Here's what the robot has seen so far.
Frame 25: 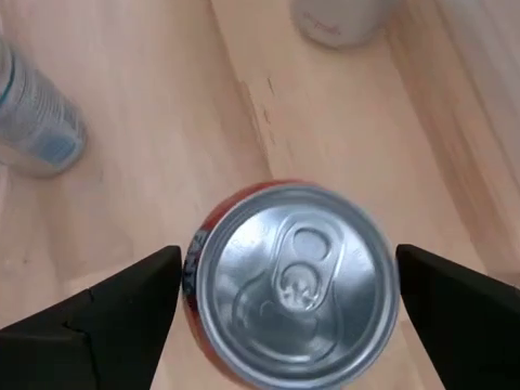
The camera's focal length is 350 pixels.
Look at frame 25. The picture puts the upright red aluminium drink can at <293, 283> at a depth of 9.0 cm.
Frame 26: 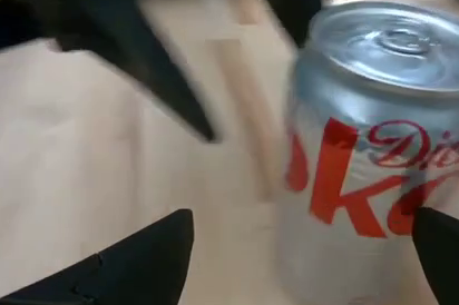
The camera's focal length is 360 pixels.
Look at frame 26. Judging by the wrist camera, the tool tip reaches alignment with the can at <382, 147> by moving up.
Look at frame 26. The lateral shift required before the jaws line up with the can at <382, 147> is 1.8 cm right.
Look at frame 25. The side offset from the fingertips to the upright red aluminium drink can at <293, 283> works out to 0.2 cm left.
